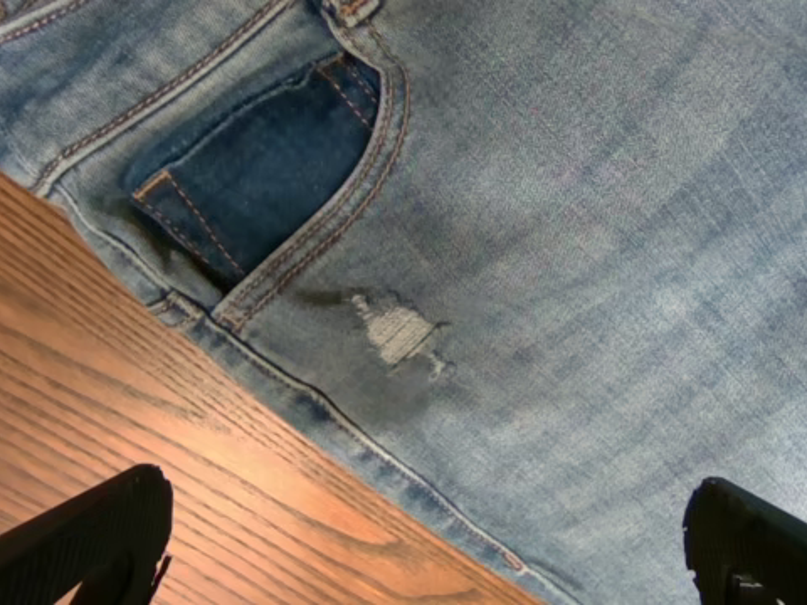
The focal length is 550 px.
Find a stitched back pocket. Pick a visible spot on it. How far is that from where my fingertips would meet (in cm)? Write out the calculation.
Where the fingertips would meet: pixel (426, 497), depth ~ 9.5 cm
Stitched back pocket: pixel (256, 167), depth ~ 16.7 cm
Forward = object depth - fingertip depth = 16.7 - 9.5 = 7.2 cm
Right of the fingertips ~ -5.3 cm
Down from the fingertips ~ -7.6 cm
Distance = sqrt(forward**2 + right**2 + down**2) = sqrt(7.2**2 + (-5.3)**2 + (-7.6)**2) = 11.7 cm
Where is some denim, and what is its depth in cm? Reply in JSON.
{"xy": [611, 296], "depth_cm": 18.3}
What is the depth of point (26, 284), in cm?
17.7
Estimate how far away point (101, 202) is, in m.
0.167
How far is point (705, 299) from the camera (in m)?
0.185
